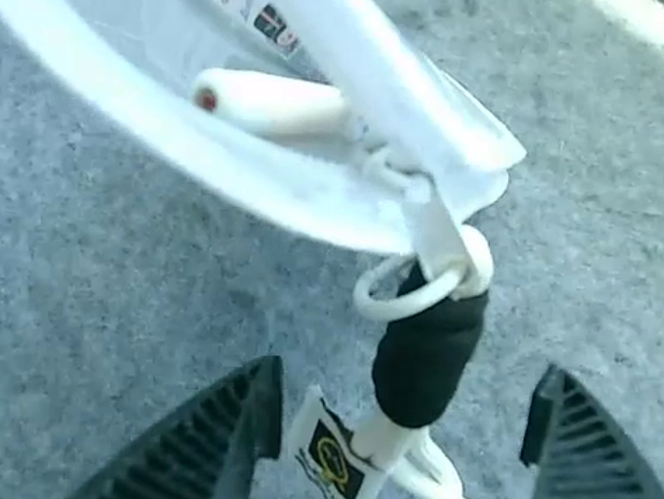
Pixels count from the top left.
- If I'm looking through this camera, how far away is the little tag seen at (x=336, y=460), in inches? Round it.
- 6 in
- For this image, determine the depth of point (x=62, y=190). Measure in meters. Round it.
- 0.25 m
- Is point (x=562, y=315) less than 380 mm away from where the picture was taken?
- yes
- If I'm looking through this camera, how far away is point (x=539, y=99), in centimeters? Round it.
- 29 cm
